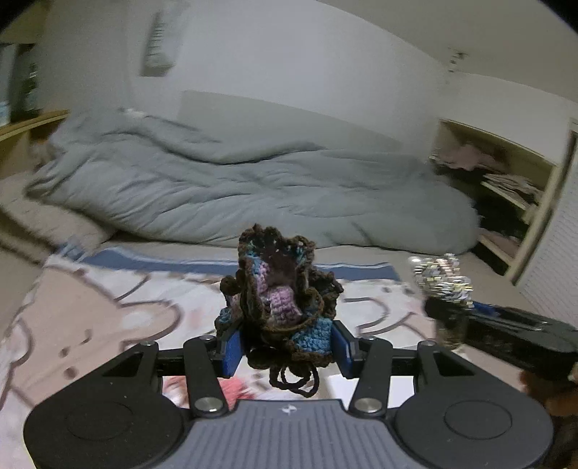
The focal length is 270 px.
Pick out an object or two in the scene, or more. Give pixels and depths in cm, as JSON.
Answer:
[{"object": "crocheted scrunchie", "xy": [279, 307], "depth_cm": 12.8}]

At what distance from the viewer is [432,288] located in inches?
8.01

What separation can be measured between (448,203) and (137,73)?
1.527m

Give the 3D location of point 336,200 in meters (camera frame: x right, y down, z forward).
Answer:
(0.165, -0.216, 0.897)

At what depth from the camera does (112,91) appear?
808 mm

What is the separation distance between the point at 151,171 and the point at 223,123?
50.3 cm

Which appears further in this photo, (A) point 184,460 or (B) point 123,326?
(B) point 123,326

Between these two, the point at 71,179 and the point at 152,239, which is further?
the point at 152,239

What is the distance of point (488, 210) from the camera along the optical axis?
118.6cm

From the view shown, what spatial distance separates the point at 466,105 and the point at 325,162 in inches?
37.93

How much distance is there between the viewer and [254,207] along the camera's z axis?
78.8 cm

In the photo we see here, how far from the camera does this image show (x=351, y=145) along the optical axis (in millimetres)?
1258

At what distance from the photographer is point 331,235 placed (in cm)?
87.2

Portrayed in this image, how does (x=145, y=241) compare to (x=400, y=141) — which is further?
(x=400, y=141)

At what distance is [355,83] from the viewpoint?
1.085 meters

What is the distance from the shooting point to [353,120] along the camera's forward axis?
1.199 metres

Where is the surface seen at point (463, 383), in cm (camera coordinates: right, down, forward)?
(5.1, 3.5, 6.1)

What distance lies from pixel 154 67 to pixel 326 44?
0.785m
